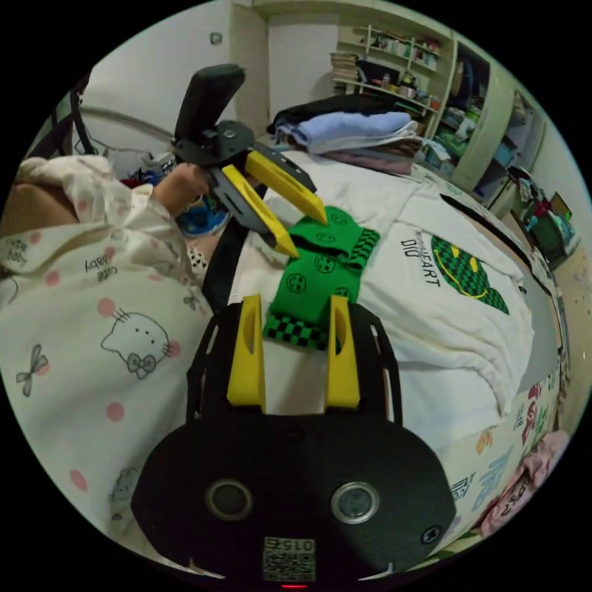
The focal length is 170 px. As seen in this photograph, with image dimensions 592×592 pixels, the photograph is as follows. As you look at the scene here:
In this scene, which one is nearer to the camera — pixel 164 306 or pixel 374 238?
pixel 164 306

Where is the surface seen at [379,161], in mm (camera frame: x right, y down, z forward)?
(450, -729, 676)

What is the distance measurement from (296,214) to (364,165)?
609mm

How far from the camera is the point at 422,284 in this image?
0.352m

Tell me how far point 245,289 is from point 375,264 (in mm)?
296

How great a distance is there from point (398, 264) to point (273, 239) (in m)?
0.309

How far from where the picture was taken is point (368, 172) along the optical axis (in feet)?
1.936

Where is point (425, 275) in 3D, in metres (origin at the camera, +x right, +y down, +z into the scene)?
(0.332, -0.064, 0.365)

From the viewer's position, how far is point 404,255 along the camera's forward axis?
391mm

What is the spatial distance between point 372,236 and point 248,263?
0.888 ft

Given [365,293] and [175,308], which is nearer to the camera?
[175,308]

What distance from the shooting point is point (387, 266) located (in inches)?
14.66

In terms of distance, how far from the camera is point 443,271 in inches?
14.77

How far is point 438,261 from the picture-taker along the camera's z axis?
390 millimetres

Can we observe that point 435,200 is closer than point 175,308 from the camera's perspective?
No

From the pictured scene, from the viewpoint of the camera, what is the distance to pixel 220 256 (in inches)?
16.13

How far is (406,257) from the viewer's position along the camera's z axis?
388 mm

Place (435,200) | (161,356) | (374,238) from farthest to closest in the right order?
(435,200) → (374,238) → (161,356)

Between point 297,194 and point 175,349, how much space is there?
34.0cm

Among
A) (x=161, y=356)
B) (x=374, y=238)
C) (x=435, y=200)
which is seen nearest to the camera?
(x=161, y=356)

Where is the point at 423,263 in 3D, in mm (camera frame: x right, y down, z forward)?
(346, -102, 382)

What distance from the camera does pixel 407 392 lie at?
0.822 feet

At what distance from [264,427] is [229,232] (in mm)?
474
